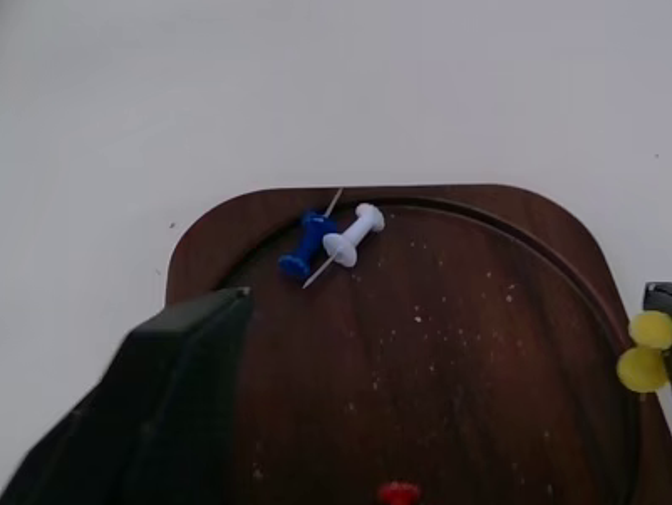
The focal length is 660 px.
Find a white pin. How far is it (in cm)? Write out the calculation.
Position in the image: (341, 247)
Edges: (302, 287), (379, 210)
Span in the image = sqrt((379 - 302)**2 + (287 - 210)**2) = 109 px
True span ~ 2.6 cm
Depth = focal length * true span / span in the image = 660 * 2.6 / 109 = 15.7 cm
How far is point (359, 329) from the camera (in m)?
0.141
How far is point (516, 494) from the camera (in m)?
0.124
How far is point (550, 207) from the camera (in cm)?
16.4
